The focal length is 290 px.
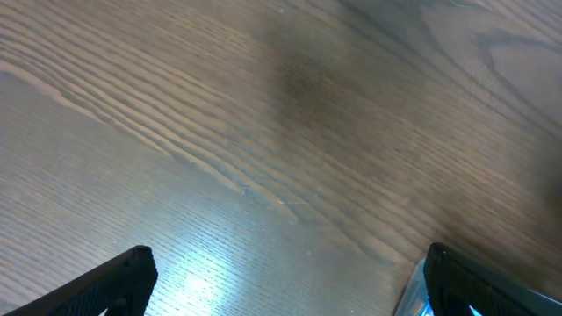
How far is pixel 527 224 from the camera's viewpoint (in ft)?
0.954

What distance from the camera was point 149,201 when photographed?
0.281 meters

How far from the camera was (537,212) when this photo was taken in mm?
292

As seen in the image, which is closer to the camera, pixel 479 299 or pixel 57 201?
pixel 479 299

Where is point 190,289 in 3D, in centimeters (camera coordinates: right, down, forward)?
(-9.1, 12.8, 27.8)

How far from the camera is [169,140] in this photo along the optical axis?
0.931 feet

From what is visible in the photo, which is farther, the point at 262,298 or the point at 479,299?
the point at 262,298

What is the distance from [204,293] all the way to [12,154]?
0.764 feet

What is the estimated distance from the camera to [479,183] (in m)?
0.291

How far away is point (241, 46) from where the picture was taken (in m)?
0.290

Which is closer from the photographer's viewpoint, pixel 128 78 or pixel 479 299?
pixel 479 299

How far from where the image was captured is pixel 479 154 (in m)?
0.293

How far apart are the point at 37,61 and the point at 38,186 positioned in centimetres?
12.5

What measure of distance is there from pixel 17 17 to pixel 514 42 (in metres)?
0.512

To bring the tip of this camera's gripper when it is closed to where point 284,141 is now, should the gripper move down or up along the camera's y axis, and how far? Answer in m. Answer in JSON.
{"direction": "up", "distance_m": 0.051}

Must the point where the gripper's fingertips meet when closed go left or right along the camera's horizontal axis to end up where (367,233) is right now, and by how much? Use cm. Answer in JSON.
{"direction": "right", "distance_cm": 8.6}

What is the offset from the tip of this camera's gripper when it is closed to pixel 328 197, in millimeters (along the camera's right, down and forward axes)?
(47, 5, 191)

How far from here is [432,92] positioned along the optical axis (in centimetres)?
29.4

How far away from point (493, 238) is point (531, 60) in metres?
0.192

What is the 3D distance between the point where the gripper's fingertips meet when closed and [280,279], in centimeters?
20.5

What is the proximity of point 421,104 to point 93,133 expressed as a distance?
334 millimetres

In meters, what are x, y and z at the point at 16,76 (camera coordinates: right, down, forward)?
(-0.266, -0.081, 0.281)

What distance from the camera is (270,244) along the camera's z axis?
0.282 meters

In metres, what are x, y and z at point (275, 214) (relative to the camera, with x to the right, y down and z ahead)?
(-0.008, 0.056, 0.284)

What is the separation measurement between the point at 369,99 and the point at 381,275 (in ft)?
0.584
